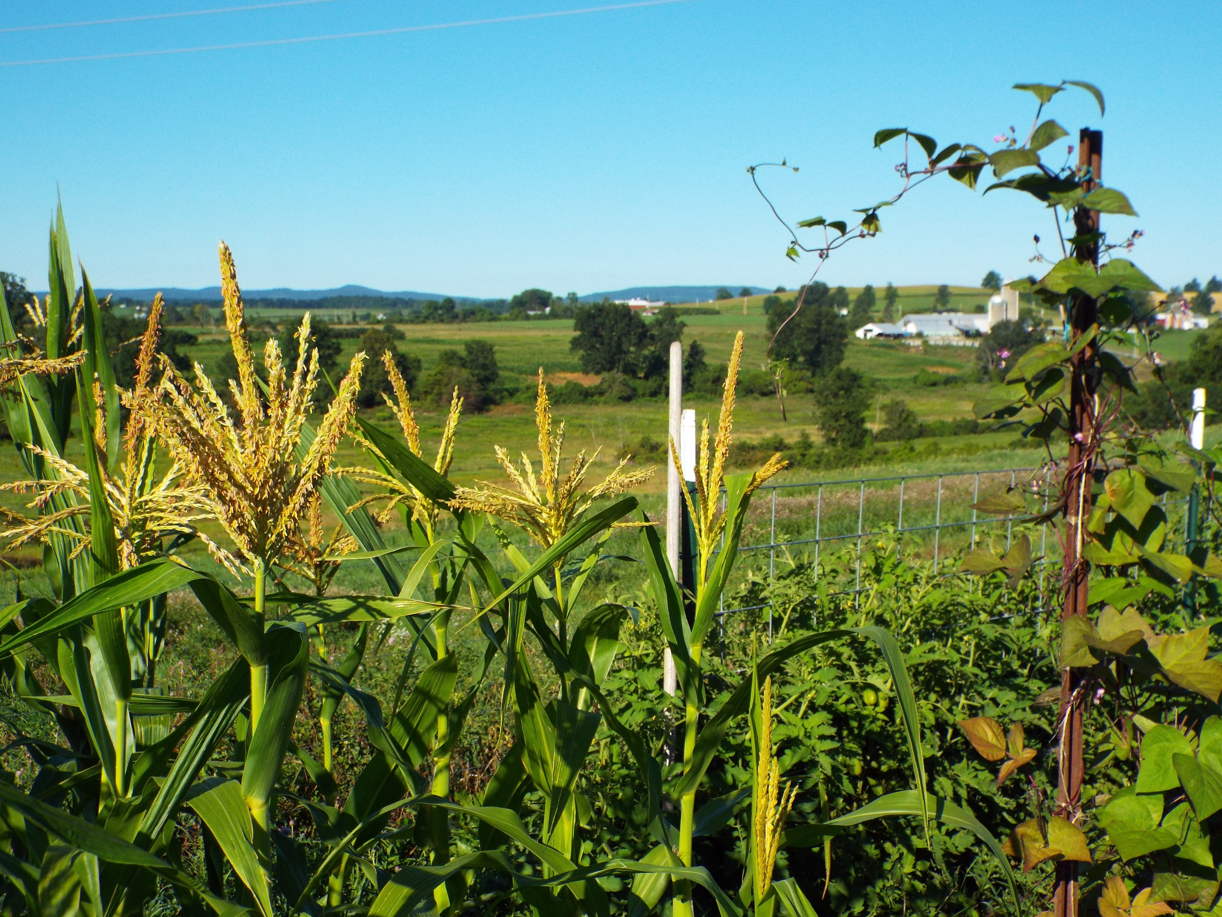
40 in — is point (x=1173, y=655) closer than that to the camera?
no
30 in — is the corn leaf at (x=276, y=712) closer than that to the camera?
no
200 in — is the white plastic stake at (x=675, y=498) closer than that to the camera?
yes
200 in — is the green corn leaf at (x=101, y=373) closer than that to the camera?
yes
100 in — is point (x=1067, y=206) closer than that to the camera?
yes
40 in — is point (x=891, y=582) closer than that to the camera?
no
